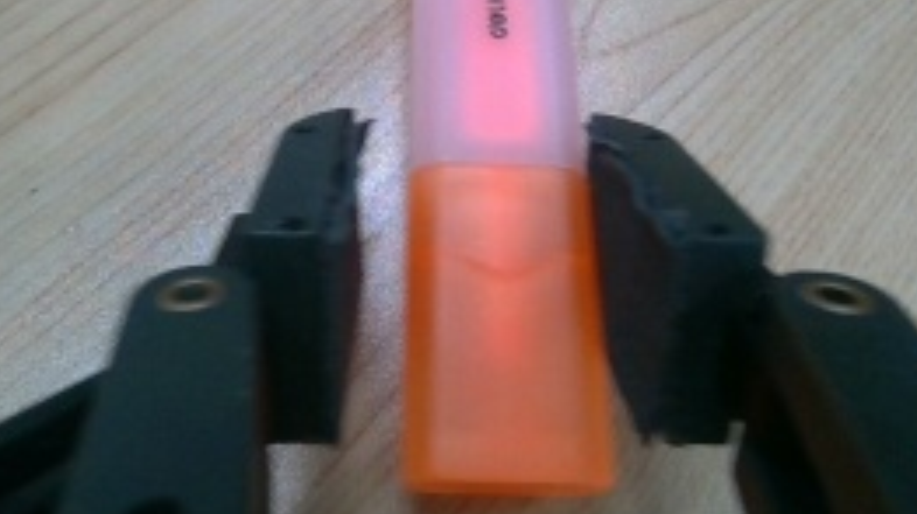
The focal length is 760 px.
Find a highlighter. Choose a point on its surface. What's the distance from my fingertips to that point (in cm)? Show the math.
Where the fingertips would meet: at (491, 202), depth ≈ 11.2 cm
Highlighter: at (509, 435), depth ≈ 8.5 cm
Forward = object depth - fingertip depth = 8.5 - 11.2 = -2.7 cm
Right of the fingertips ≈ 0.0 cm
Down from the fingertips ≈ 2.6 cm
Distance = sqrt(forward^2 + right^2 + down^2) = sqrt((-2.7)^2 + 0.0^2 + 2.6^2) = 3.7 cm
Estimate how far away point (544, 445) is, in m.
0.08
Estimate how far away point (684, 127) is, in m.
0.12
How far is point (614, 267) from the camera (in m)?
0.09
